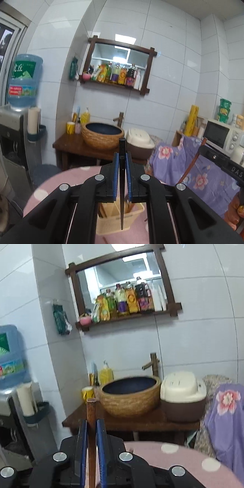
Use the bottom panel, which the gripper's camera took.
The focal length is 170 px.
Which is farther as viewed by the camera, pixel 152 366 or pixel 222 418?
pixel 152 366

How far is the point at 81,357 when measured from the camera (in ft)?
4.226

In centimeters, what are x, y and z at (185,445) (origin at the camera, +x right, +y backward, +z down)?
(36.2, -81.5, 41.8)

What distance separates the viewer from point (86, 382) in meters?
1.322

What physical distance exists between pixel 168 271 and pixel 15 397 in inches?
50.15

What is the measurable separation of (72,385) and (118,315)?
0.576 meters

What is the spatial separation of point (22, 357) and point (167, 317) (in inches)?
39.61

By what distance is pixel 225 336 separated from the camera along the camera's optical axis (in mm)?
1039

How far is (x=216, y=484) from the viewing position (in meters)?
0.367

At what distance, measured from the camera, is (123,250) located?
3.349ft

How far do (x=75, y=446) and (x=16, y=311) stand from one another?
1.164 m

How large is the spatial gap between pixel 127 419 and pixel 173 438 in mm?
284

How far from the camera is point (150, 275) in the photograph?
1.083 metres

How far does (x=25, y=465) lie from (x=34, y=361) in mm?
723

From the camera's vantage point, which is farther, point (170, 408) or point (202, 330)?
point (202, 330)

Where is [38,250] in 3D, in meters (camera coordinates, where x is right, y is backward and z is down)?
(-0.525, -0.871, -0.824)

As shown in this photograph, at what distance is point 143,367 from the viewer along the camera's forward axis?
3.598ft

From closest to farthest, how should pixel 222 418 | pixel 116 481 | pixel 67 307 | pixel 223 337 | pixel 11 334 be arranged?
1. pixel 116 481
2. pixel 222 418
3. pixel 11 334
4. pixel 223 337
5. pixel 67 307

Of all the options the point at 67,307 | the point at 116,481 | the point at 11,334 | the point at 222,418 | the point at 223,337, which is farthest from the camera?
the point at 67,307

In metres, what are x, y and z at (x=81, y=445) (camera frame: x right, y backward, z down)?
(-0.020, -0.081, 0.042)

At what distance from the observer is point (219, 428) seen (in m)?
0.669

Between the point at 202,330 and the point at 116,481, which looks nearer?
the point at 116,481

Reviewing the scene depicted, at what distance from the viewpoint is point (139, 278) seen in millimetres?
1023
